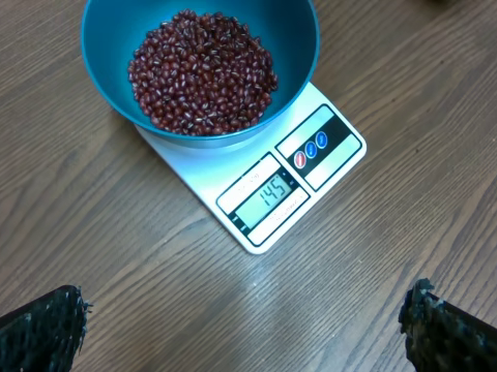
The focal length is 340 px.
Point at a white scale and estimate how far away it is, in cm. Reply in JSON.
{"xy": [260, 180], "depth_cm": 29.7}
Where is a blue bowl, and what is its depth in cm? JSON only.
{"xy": [119, 20], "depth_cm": 26.5}
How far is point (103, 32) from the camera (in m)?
0.249
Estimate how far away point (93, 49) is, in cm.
23.5
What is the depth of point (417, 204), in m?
0.322
